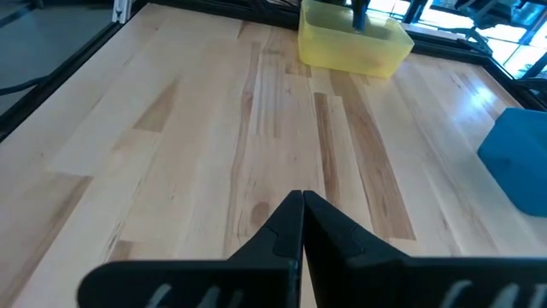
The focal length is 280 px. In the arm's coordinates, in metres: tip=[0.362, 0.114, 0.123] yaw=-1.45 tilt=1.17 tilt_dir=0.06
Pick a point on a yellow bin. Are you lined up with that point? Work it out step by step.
Yellow bin: pixel (369, 52)
Where the gripper would land, going straight down: below the picture
Offset right in the picture ~ 0.150 m
Offset up in the picture ~ 0.373 m
Picture right, in the arm's axes = (cos(yaw), sin(yaw)) = (cos(-1.45), sin(-1.45)) = (0.121, -0.993)
Picture up, in the arm's axes = (-sin(yaw), cos(yaw)) = (0.993, 0.121)
Move = offset right * picture right + offset up * picture up = 0.150 * (0.121, -0.993) + 0.373 * (0.993, 0.121) = (0.389, -0.104) m
Target = tip + move = (0.362, 0.114) + (0.389, -0.104) = (0.751, 0.010) m
Distance to move = sqrt(0.389**2 + (-0.104)**2) = 0.403 m
Lined up (within 0.02 m)? 0.403 >= 0.02, so no
